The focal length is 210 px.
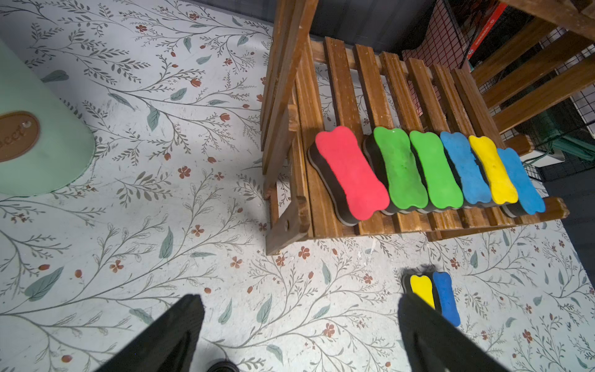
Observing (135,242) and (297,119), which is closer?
(297,119)

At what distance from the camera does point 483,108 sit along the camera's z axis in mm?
257

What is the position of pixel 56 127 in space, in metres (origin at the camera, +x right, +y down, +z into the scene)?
(-0.239, -0.054, 0.207)

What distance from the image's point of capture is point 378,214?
6.25 inches

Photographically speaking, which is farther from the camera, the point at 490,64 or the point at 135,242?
the point at 490,64

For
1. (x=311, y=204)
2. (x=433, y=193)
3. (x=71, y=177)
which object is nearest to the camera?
(x=311, y=204)

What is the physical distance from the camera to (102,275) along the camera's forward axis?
0.225m

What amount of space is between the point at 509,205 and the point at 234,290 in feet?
0.998

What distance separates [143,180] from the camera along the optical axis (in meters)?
0.269

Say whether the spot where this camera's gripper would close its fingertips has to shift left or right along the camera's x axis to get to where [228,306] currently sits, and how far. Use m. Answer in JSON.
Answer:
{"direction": "left", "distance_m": 0.082}

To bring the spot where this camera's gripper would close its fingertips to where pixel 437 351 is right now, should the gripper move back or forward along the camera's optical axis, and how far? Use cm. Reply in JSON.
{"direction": "back", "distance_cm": 2.5}

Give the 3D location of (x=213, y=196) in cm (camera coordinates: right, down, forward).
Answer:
(-11.4, 1.4, 28.7)

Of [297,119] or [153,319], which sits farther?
[153,319]

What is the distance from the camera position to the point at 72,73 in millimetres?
289

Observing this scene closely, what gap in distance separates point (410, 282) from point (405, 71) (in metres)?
0.274

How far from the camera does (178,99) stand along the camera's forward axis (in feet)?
1.056

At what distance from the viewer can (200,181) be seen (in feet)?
0.949

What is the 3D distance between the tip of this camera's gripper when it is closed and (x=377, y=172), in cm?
11.4

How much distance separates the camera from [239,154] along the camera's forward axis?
1.050 feet

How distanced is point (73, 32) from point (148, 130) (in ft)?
0.614

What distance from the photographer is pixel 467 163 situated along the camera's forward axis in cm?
19.6

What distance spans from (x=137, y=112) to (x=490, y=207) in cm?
44.0

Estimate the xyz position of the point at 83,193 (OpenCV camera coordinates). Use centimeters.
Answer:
(-25.2, 0.9, 24.6)

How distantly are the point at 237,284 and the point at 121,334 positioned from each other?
4.67 inches

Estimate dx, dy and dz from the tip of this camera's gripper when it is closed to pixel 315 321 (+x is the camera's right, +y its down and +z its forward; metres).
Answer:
(0.023, 0.113, 0.173)

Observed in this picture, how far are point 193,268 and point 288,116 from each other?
0.676ft

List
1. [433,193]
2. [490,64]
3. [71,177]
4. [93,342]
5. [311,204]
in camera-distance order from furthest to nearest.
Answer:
1. [490,64]
2. [71,177]
3. [93,342]
4. [433,193]
5. [311,204]
